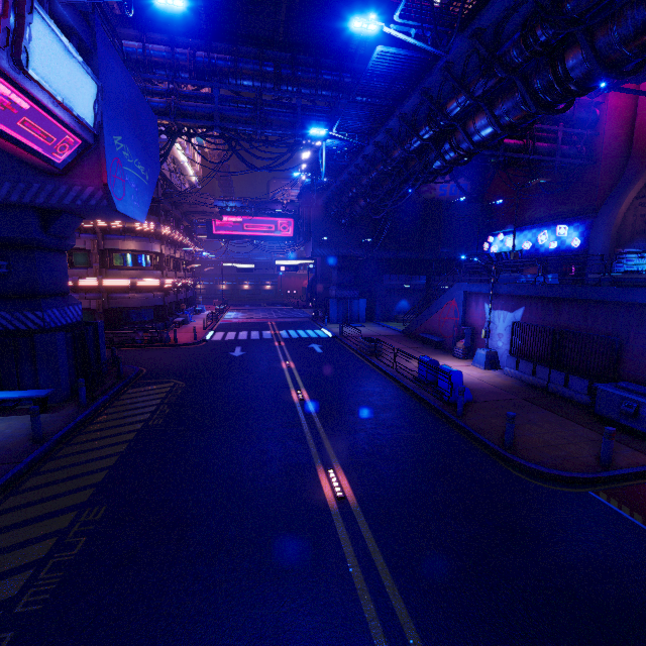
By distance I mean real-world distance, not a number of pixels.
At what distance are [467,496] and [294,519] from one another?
13.5 feet

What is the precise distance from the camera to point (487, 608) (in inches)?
199

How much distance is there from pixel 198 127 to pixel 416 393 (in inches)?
800

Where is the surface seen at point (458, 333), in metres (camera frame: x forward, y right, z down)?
(20.55, 8.64, 0.67)

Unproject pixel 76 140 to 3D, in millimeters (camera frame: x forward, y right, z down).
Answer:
(10508, -8029, -5927)

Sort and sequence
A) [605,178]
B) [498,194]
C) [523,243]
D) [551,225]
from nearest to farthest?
[605,178] < [551,225] < [523,243] < [498,194]

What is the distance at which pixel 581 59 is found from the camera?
8.56 m

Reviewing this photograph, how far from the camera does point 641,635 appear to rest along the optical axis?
15.3 ft

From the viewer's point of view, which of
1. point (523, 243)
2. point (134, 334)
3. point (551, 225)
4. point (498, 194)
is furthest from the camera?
point (498, 194)

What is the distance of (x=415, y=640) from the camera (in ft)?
15.0

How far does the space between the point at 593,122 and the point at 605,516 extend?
30963 millimetres

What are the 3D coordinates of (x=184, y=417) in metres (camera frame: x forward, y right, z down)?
(11.77, -5.06, 3.44)

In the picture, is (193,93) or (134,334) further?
(134,334)

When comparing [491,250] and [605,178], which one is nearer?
[605,178]

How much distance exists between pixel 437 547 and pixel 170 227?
3134 cm

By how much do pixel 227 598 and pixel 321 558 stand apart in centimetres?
167

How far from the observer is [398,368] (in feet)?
58.0

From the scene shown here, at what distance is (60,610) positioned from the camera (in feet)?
16.2

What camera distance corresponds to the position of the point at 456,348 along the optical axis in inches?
795

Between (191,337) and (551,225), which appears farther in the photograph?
(551,225)

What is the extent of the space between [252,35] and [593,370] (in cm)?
2461

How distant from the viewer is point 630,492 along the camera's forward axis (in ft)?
25.8

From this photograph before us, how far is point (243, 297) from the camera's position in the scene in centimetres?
7088
